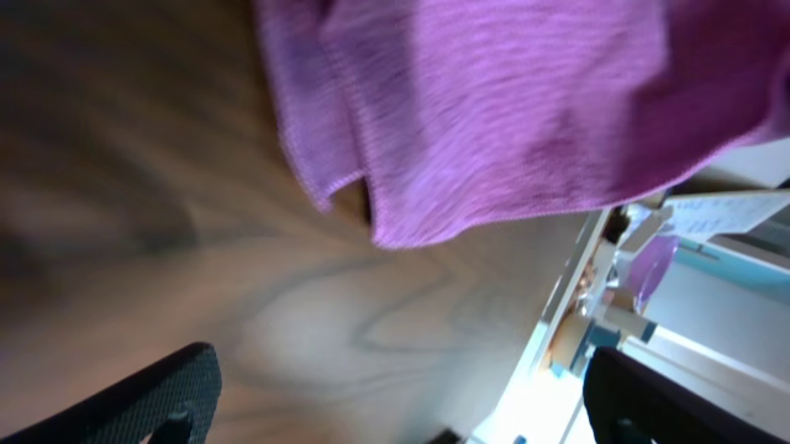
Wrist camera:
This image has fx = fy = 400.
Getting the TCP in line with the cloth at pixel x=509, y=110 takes 5.8 centimeters to the right and 3.3 centimeters up.
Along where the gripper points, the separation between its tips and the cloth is 14.2 centimeters.
